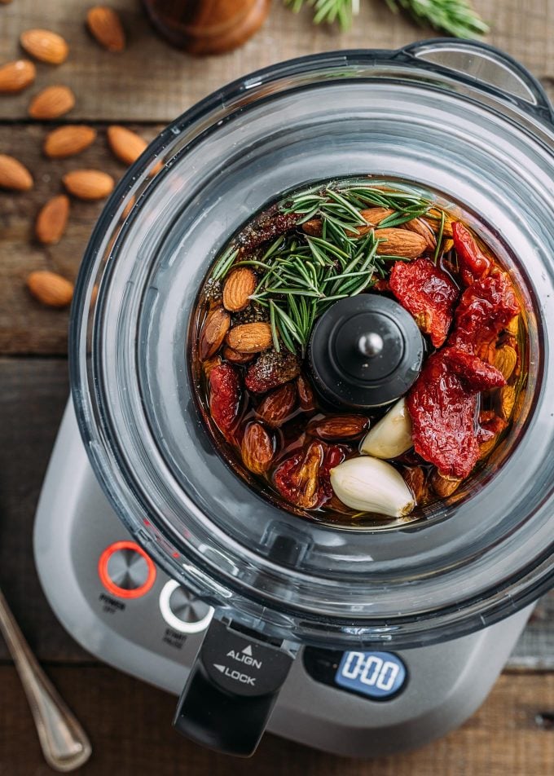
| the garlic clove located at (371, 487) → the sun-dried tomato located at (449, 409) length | 1.5 inches. |
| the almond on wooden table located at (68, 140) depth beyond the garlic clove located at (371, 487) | 4.8 inches. |
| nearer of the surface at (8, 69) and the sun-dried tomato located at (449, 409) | The sun-dried tomato located at (449, 409). |
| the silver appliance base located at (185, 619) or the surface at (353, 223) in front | The surface at (353, 223). |
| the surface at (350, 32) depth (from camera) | 21.1 inches. |
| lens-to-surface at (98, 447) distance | 16.4 inches. |
